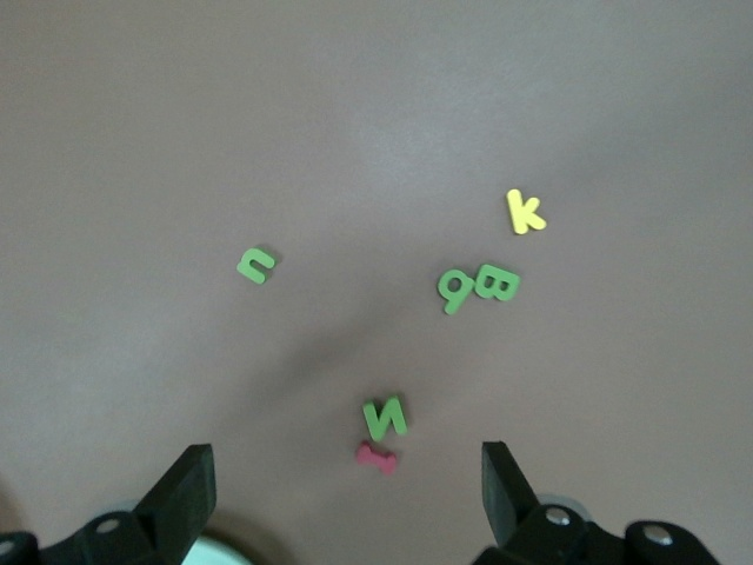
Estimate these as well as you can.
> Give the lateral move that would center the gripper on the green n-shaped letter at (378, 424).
Probably 1.2 centimeters to the right.
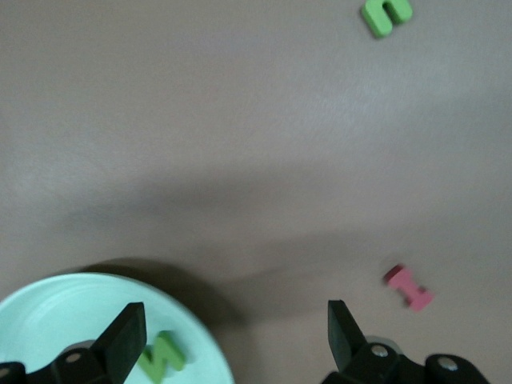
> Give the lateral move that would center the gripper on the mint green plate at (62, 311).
Probably 13.7 centimeters to the left.
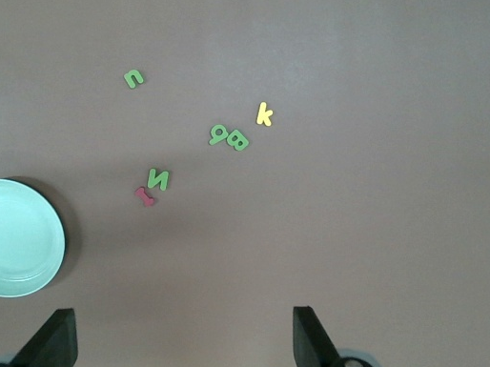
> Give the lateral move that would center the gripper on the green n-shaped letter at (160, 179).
Probably 6.3 centimeters to the left.
